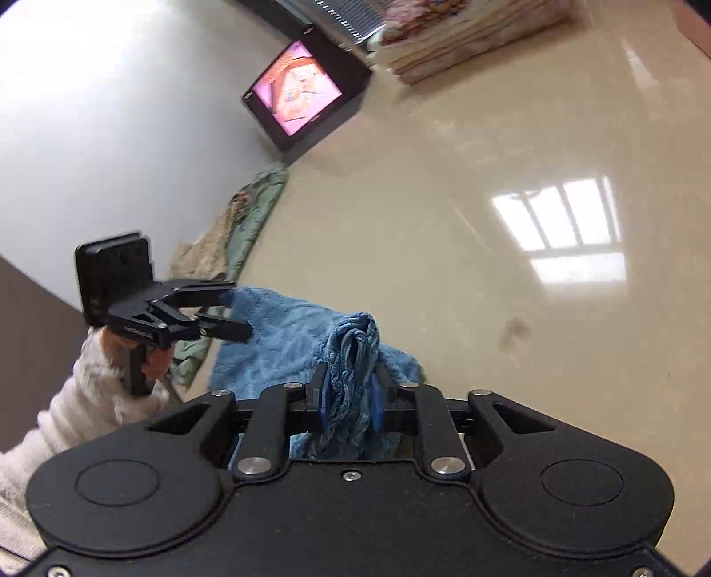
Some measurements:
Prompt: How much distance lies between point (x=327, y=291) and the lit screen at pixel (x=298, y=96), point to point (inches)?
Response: Roughly 22.0 inches

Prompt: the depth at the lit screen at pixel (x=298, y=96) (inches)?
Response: Roughly 25.1 inches

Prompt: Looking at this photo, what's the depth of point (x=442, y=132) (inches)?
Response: Roughly 11.2 inches

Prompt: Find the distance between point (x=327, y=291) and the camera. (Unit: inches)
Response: Roughly 11.3 inches

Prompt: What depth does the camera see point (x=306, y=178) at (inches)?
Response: Roughly 20.1 inches

